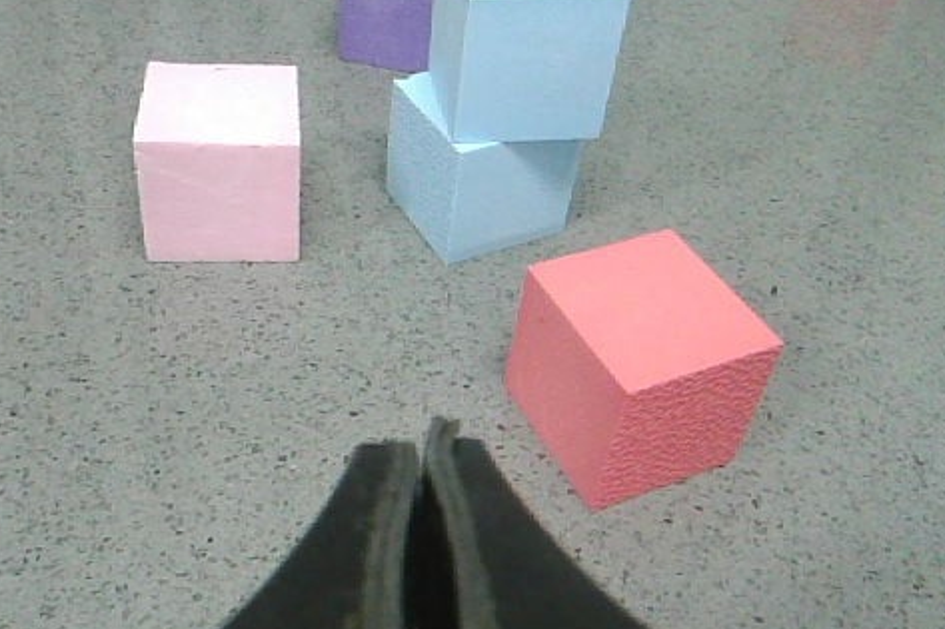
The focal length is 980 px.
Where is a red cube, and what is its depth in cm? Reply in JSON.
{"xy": [640, 358], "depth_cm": 30.3}
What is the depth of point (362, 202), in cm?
44.8
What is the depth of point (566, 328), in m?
0.317
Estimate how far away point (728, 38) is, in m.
0.600
